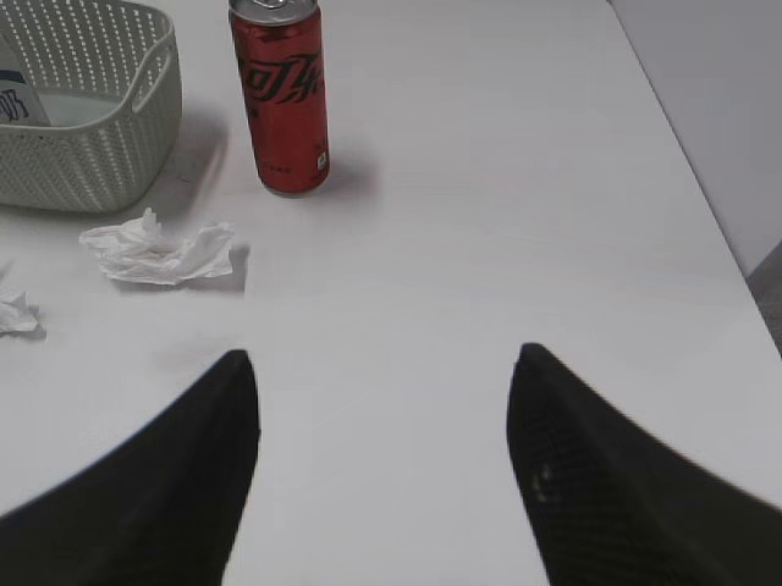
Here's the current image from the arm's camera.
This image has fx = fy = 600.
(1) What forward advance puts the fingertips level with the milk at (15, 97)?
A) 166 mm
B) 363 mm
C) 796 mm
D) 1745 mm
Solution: B
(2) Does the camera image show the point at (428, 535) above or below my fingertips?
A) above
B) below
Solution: B
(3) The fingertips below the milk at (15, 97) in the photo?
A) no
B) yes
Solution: B
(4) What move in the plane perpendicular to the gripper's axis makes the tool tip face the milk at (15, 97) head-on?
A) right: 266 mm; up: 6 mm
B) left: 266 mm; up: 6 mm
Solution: B
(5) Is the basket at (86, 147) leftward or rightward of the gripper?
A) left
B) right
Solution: A
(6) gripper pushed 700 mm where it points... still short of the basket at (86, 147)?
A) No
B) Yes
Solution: A
